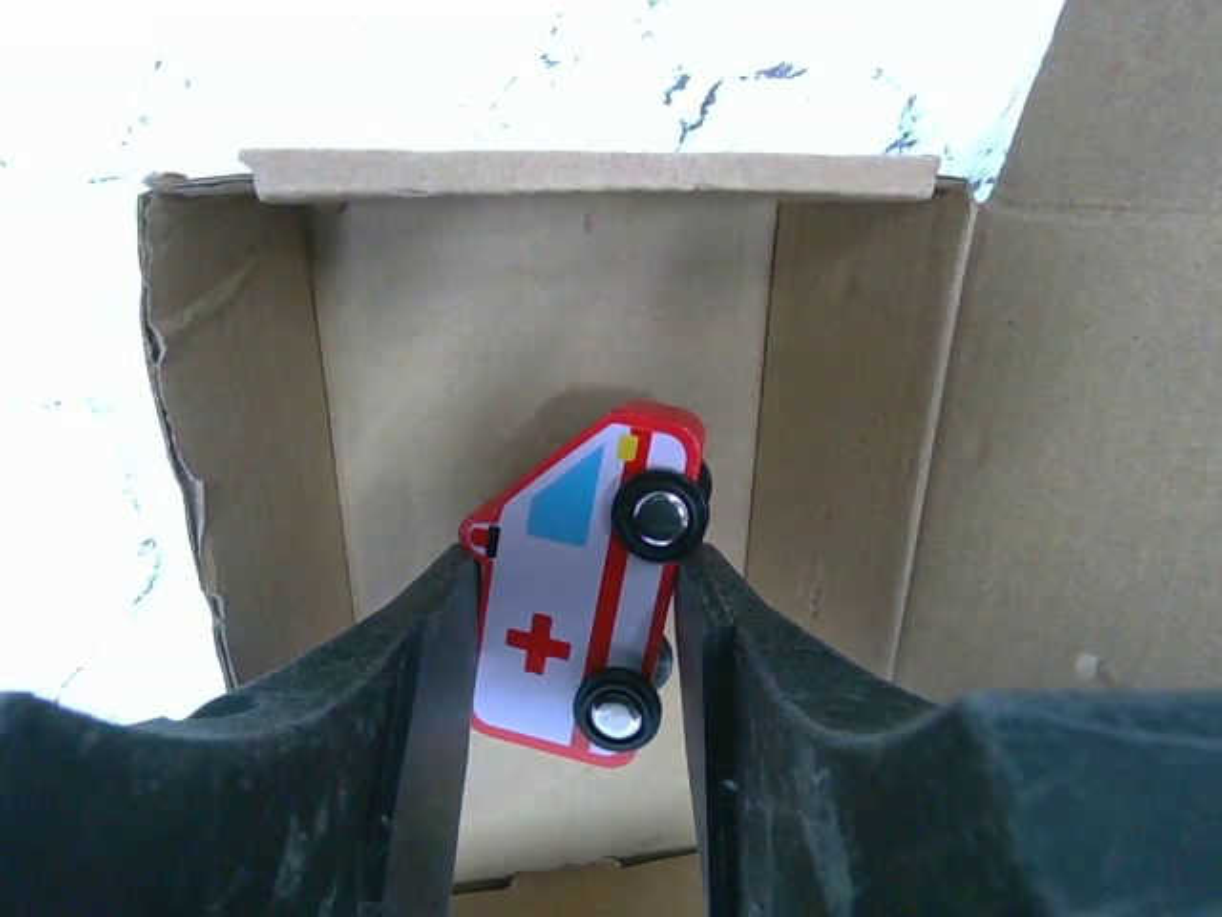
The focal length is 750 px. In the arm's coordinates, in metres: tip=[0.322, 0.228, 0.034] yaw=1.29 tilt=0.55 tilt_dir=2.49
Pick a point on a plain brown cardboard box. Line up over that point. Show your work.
Plain brown cardboard box: at (367, 362)
Where the gripper would land: (580, 554)
Error right in the image ≈ -0.037 m
Error up in the image ≈ 0.036 m
Image right, in the arm's axes = (cos(yaw), sin(yaw)) = (cos(1.29), sin(1.29)) = (0.277, 0.961)
Image up, in the arm's axes = (-sin(yaw), cos(yaw)) = (-0.961, 0.277)
Move = error right × image right + error up × image up = -0.037 × (0.277, 0.961) + 0.036 × (-0.961, 0.277) = (-0.045, -0.026) m
Target = tip + move = (0.322, 0.228) + (-0.045, -0.026) = (0.277, 0.202) m
Length of the move = √((-0.045)² + (-0.026)²) = 0.052 m
Already lined up (within 0.02 m)? 0.052 ≥ 0.02, so no
